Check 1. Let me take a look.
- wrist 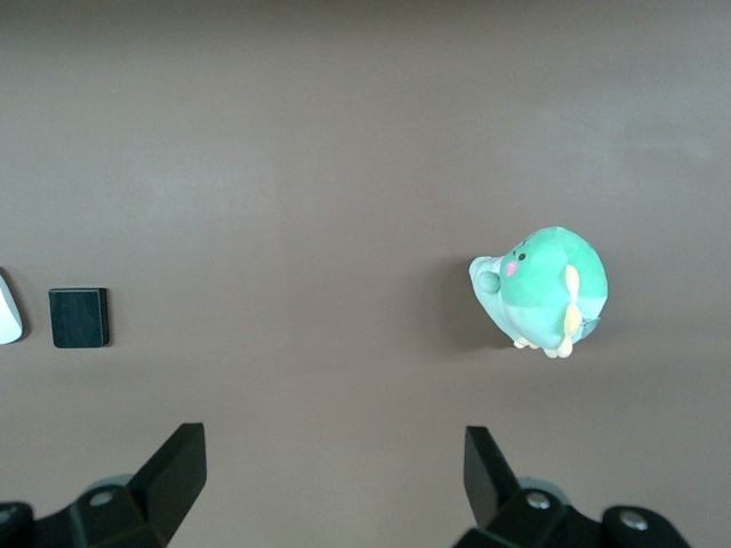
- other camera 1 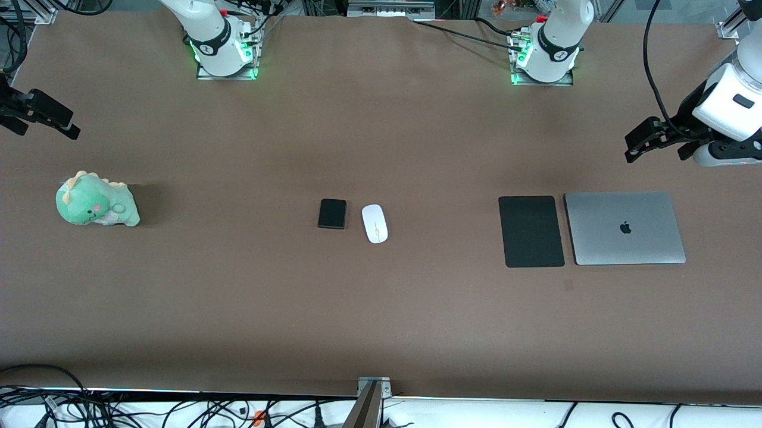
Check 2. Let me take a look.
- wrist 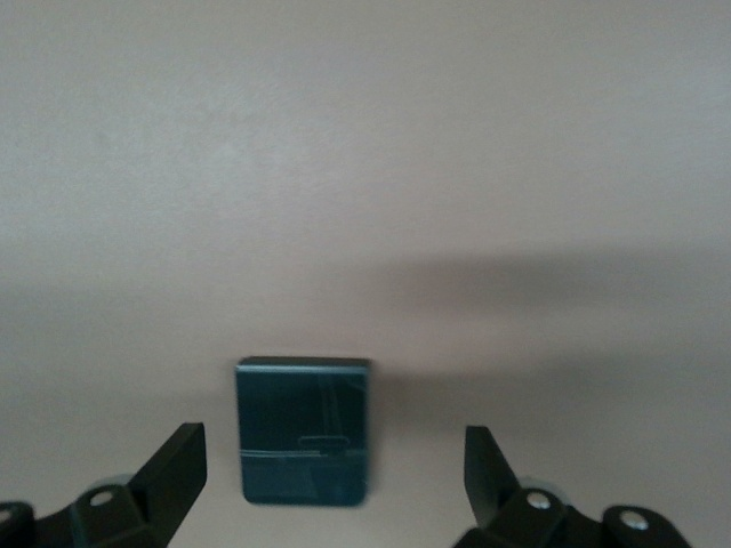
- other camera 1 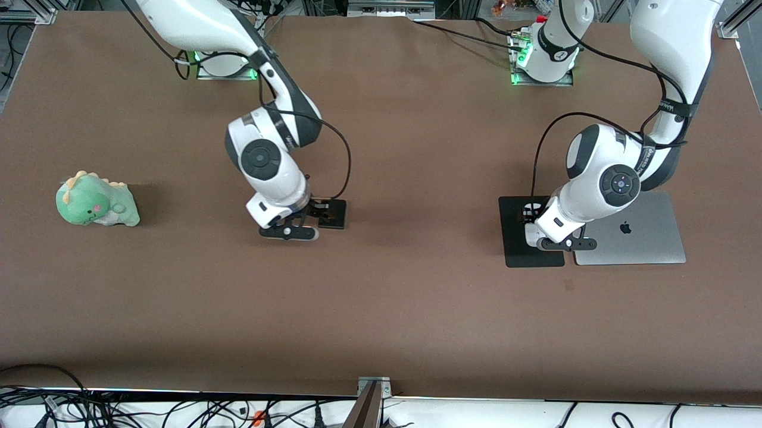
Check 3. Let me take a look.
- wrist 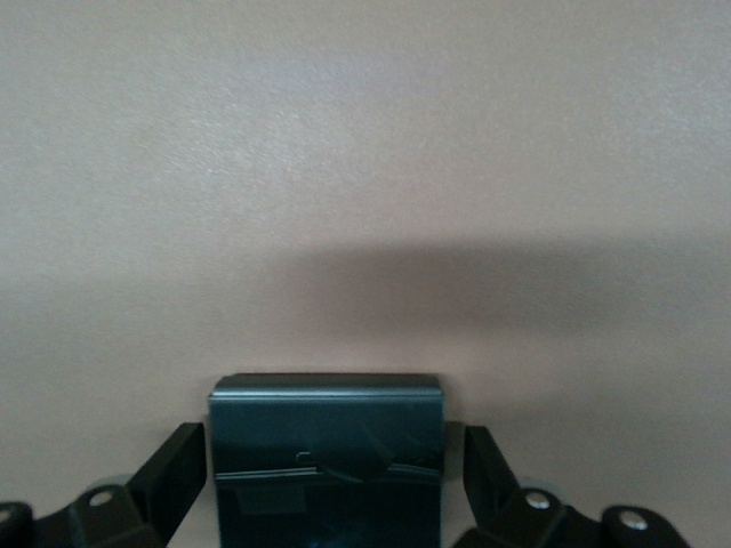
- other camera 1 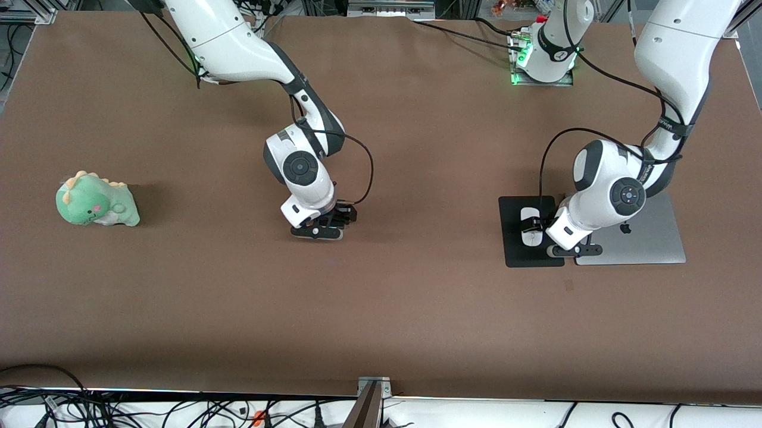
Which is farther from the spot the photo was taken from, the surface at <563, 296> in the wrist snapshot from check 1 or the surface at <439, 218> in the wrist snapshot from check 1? the surface at <439, 218> in the wrist snapshot from check 1
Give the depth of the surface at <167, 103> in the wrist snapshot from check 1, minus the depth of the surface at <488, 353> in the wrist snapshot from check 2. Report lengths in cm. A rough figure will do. 35 cm
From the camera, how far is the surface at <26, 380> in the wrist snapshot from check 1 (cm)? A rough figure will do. about 64 cm
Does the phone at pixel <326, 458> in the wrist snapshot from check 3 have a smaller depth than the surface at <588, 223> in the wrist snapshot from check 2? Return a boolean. true
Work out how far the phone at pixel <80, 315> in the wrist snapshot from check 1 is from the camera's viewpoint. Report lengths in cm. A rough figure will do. about 61 cm
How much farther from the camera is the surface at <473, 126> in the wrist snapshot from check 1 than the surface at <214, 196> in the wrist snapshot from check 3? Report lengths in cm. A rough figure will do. 45 cm
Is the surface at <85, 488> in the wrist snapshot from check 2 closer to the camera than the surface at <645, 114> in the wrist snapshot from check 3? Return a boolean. false
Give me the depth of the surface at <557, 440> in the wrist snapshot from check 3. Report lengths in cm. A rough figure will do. about 15 cm
